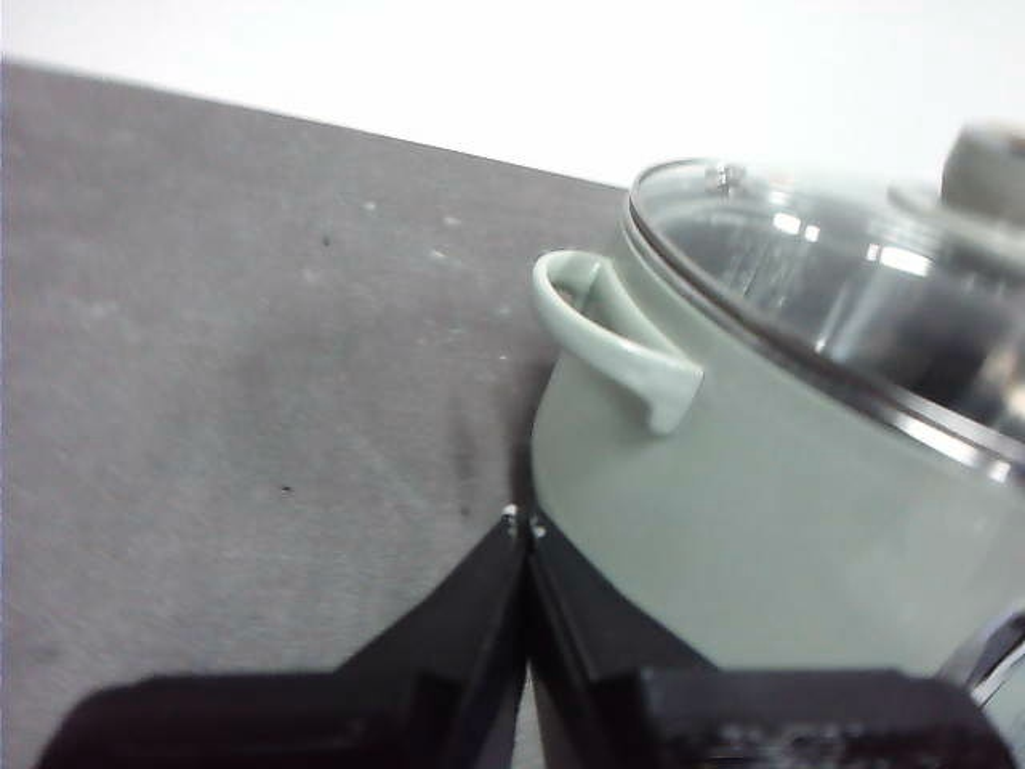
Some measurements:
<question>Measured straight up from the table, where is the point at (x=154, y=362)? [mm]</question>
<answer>0 millimeters</answer>
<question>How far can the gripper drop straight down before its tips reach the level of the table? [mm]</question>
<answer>123 millimeters</answer>
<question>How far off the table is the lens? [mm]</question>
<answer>214 millimeters</answer>
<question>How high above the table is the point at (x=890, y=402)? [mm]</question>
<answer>141 millimeters</answer>
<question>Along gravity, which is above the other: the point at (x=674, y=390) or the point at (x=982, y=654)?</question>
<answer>the point at (x=674, y=390)</answer>
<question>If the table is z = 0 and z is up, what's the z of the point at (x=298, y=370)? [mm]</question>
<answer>0 millimeters</answer>
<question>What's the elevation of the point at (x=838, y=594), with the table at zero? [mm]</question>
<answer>89 millimeters</answer>
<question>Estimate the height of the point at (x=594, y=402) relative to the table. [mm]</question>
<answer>85 millimeters</answer>
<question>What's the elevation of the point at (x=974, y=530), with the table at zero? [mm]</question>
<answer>122 millimeters</answer>
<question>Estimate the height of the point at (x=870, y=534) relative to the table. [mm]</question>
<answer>109 millimeters</answer>
